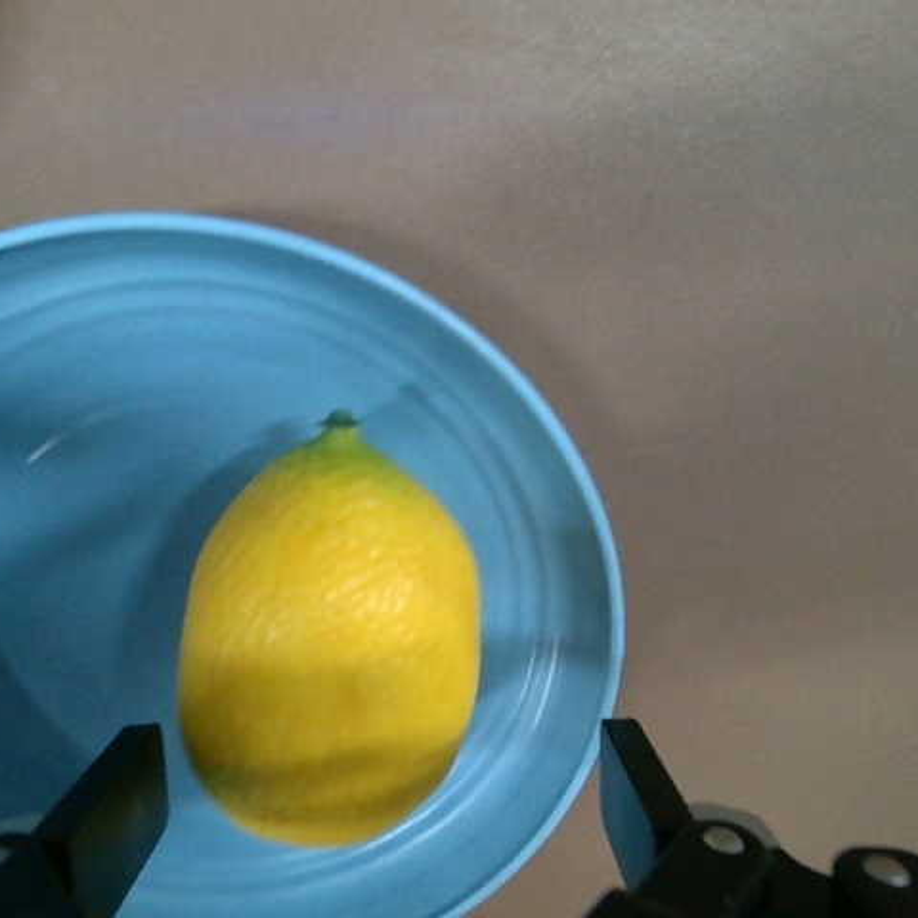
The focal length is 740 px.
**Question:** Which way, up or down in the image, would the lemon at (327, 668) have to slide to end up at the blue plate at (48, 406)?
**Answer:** Up

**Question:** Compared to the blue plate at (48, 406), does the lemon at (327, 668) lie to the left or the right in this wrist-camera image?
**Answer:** Right

